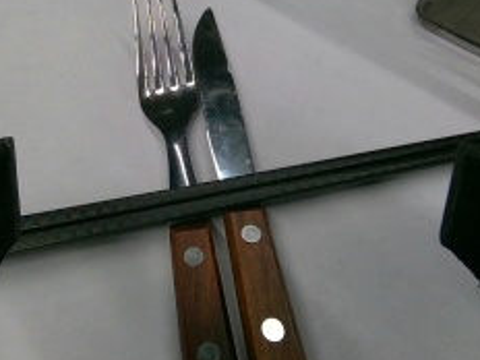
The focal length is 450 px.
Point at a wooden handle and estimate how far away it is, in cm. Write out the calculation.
Position in the image: (274, 342)
Edge pixels: (237, 296), (284, 285)
Apparent size = sqrt((284 - 237)**2 + (296 - 285)**2) = 48 px
True size ~ 1.3 cm
Distance from the camera = focal length * true size / apparent size = 450 * 1.3 / 48 = 12.2 cm
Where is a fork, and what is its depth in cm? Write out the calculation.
Position in the image: (164, 67)
Edge pixels: (140, 96), (195, 85)
Apparent size = sqrt((195 - 140)**2 + (96 - 85)**2) = 56 px
True size ~ 2.3 cm
Distance from the camera = focal length * true size / apparent size = 450 * 2.3 / 56 = 18.5 cm
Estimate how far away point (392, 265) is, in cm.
13.3
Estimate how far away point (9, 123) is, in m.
0.18
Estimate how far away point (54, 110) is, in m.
0.18
